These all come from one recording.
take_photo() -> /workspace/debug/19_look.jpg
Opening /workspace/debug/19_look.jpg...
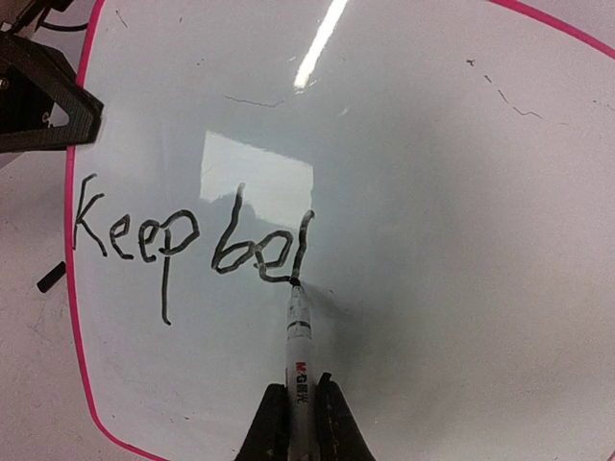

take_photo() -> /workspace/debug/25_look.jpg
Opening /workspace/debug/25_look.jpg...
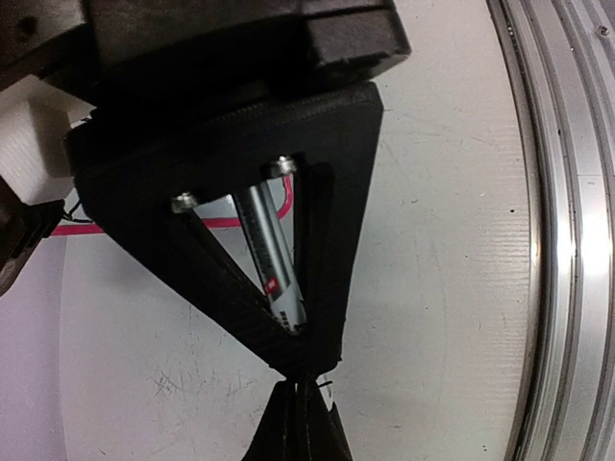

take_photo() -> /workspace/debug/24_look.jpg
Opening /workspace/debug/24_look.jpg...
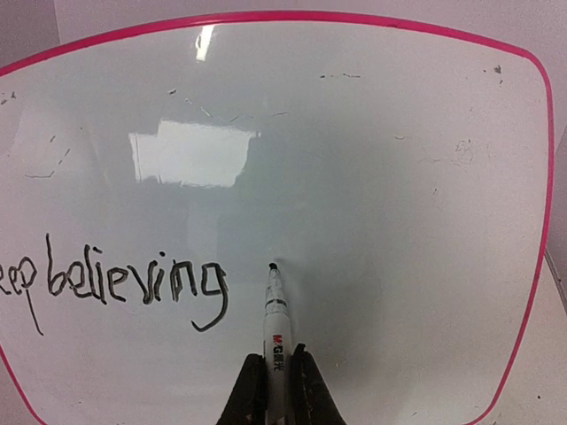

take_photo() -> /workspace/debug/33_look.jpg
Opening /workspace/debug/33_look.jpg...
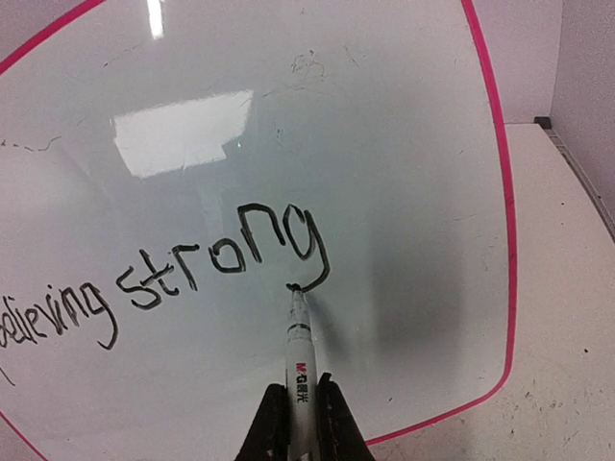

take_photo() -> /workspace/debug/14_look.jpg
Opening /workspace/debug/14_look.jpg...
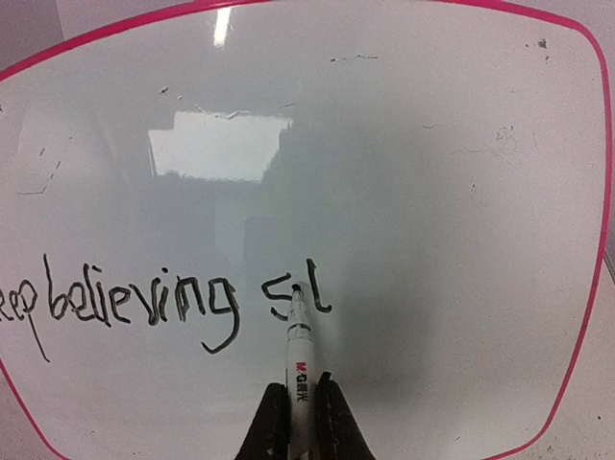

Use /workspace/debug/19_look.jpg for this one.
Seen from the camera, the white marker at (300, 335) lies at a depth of 4.6 inches.
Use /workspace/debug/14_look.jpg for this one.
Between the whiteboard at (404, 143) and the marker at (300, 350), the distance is 3.7 inches.
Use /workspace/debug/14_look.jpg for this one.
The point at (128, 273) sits 6.0 inches from the camera.
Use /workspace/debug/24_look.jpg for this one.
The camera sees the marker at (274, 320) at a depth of 4.2 inches.
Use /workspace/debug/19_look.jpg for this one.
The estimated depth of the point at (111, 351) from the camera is 6.4 inches.
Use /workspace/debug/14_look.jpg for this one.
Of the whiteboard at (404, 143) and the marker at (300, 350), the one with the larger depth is the whiteboard.
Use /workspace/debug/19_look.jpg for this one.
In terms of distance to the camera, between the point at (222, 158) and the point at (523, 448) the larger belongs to the point at (523, 448).
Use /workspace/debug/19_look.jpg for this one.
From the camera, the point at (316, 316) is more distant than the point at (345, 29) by 1.0 inches.
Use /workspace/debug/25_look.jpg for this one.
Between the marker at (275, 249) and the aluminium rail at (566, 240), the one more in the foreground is the marker.
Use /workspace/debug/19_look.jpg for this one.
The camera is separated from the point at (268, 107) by 5.0 inches.
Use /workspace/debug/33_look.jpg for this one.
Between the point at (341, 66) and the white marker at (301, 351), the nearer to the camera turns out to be the white marker at (301, 351).
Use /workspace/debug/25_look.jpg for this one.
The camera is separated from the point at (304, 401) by 3.1 inches.
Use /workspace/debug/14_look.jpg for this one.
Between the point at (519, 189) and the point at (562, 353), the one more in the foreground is the point at (519, 189).
